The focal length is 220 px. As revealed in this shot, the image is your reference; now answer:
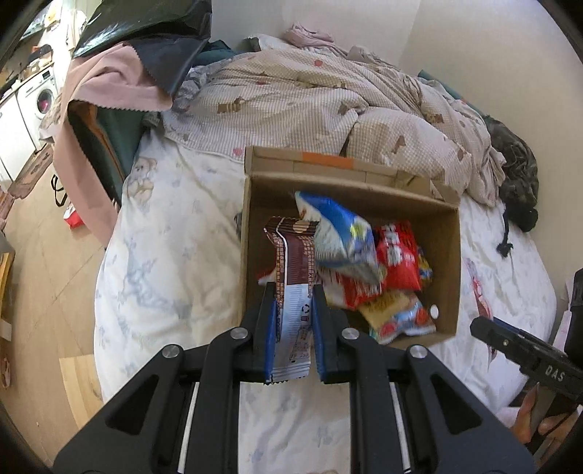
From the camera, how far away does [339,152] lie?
0.467 metres

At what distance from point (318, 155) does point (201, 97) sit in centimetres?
39.3

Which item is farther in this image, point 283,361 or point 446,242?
point 446,242

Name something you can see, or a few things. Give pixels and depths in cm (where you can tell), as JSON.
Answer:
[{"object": "white bear-print bed sheet", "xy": [164, 263], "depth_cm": 29.6}, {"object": "open cardboard box", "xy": [251, 218]}, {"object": "crumpled beige quilt", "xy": [310, 98], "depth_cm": 47.0}]

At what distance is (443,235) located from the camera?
27.8 centimetres

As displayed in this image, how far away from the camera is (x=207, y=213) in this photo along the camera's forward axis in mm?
365

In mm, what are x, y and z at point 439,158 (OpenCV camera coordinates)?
(321, -164, 398)

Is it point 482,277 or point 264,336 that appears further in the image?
point 482,277

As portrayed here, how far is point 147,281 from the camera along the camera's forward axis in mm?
272

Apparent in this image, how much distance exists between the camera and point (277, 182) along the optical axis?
0.699ft

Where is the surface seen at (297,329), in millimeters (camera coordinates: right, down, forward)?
(2, 49, 108)

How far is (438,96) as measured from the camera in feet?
1.613

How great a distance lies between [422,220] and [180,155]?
0.492m

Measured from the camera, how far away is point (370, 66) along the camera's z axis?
571 mm

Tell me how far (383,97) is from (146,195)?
622mm

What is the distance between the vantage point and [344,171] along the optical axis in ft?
1.290

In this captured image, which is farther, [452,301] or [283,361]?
[452,301]

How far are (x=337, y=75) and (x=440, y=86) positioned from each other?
0.779m
